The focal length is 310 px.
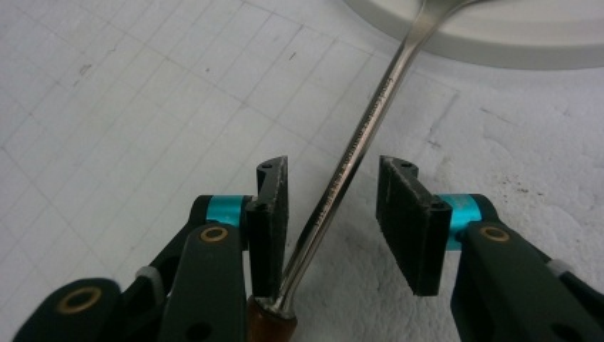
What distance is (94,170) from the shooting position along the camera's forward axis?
155mm

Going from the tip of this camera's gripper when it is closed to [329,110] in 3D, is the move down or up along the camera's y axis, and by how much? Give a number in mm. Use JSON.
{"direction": "up", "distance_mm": 32}

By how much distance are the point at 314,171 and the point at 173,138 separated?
0.072 metres

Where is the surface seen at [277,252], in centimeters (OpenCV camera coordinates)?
(-0.6, 2.0, 7.3)

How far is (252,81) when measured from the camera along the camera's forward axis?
0.147 m

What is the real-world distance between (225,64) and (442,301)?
138 millimetres

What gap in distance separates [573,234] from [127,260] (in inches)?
6.61

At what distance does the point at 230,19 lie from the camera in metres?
0.163

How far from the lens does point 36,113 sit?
7.06 inches

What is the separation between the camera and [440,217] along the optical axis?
0.220 feet

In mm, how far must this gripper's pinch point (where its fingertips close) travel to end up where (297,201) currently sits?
17

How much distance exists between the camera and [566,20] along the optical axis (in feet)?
0.348

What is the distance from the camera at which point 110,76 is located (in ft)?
0.569

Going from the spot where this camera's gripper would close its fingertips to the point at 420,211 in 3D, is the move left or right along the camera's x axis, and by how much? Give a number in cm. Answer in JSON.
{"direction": "right", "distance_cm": 1.8}

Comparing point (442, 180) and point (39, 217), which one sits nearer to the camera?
point (442, 180)

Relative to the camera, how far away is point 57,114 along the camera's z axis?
6.87 inches

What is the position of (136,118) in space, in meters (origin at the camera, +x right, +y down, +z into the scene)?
(-0.086, -0.026, 0.159)

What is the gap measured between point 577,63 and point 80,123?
227 millimetres

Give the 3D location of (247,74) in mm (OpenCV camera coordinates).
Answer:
(-27, -46, 149)

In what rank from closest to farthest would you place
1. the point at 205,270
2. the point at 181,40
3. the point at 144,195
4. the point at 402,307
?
1. the point at 205,270
2. the point at 402,307
3. the point at 144,195
4. the point at 181,40

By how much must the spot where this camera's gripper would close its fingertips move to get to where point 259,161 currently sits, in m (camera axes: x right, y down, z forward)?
(-0.027, -0.010, 0.021)

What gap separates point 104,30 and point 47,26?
0.051 metres

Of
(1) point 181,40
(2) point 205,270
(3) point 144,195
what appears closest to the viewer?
(2) point 205,270

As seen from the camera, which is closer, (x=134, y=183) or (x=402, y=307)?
(x=402, y=307)

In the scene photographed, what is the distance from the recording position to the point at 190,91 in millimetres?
155

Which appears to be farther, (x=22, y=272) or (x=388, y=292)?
(x=22, y=272)

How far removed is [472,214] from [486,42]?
0.074 metres
